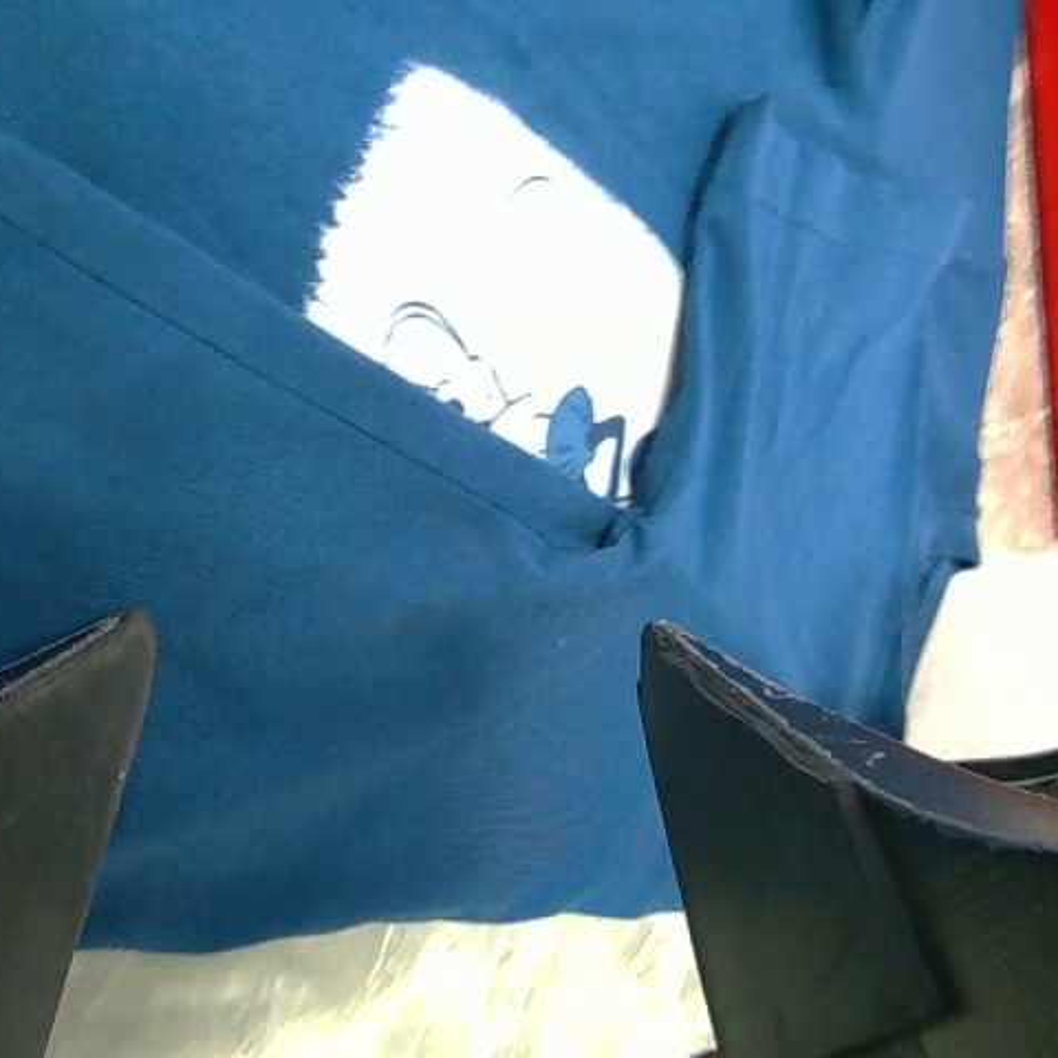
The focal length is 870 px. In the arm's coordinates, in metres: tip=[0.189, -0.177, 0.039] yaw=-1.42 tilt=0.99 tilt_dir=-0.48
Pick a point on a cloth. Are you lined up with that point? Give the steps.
Cloth: pixel (36, 397)
Going straight down, the gripper lands at: (307, 611)
Offset right in the picture ~ -0.048 m
Offset up in the picture ~ 0.040 m
Picture right, in the arm's axes = (cos(yaw), sin(yaw)) = (cos(-1.42), sin(-1.42)) = (0.150, -0.989)
Picture up, in the arm's axes = (-sin(yaw), cos(yaw)) = (0.989, 0.150)
Move = offset right * picture right + offset up * picture up = -0.048 * (0.150, -0.989) + 0.040 * (0.989, 0.150) = (0.032, 0.053) m
New position = tip + move = (0.189, -0.177) + (0.032, 0.053) = (0.221, -0.124) m
Distance to move = sqrt(0.032**2 + 0.053**2) = 0.062 m
Lined up (within 0.02 m)? 0.062 >= 0.02, so no
